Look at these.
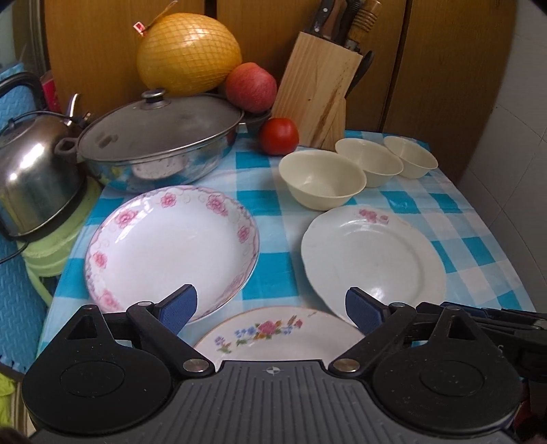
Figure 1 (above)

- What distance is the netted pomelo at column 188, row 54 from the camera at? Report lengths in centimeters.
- approximately 27.7 cm
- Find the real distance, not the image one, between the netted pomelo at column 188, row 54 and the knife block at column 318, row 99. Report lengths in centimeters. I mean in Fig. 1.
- approximately 23.2 cm
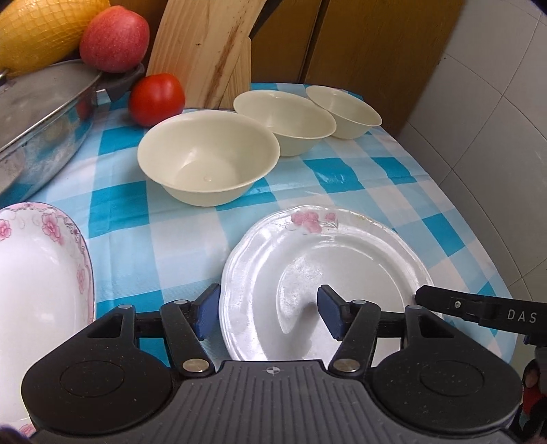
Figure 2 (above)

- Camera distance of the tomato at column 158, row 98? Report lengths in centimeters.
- approximately 23.8 cm
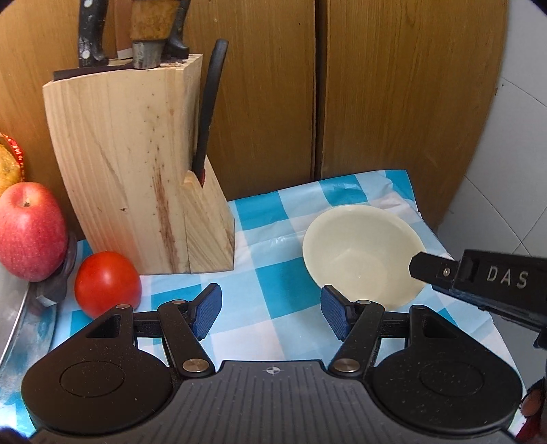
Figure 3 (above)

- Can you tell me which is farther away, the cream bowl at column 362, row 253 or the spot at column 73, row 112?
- the cream bowl at column 362, row 253
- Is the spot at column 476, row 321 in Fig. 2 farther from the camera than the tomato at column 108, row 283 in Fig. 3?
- no
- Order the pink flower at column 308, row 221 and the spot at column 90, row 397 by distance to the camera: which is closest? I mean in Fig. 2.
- the spot at column 90, row 397
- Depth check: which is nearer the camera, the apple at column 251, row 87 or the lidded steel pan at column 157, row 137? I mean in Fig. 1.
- the lidded steel pan
